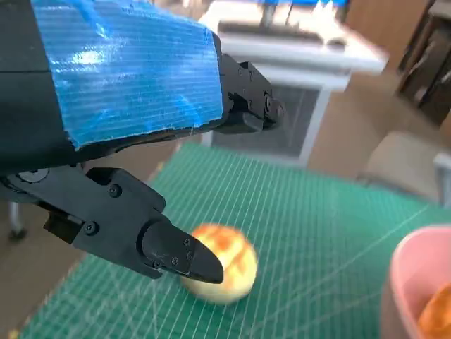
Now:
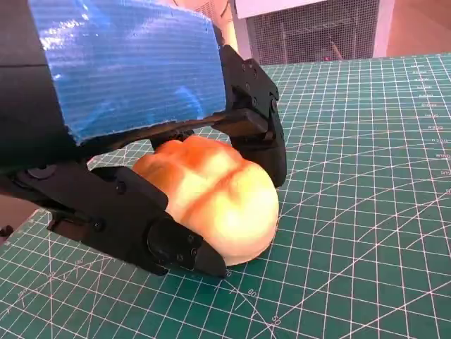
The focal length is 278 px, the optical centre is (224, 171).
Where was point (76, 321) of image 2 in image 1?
[146, 324]
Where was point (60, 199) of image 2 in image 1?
on the gripper
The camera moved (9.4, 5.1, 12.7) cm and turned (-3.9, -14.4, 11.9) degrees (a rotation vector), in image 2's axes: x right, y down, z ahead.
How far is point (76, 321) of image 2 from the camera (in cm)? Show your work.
Same point in image 1: (146, 324)
Lens distortion: small
Corrected for the turn = (146, 324) rotated by (3.9, 14.4, -11.9) degrees = (248, 302)
Shift in x = 248 - 76 = 172 px
Pixels from centre = 248 - 224 = 24 px
Depth = (focal length * move right - pixels from centre * move ahead) / shift = (278 * 9.4 - 24 * 12.7) / 172 = (2613.2 - 304.8) / 172 = 2308.4 / 172 = 13.4 cm
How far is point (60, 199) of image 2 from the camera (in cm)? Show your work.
Same point in image 1: it moves with the camera, so can't triangulate
Depth ~ 6.8 cm
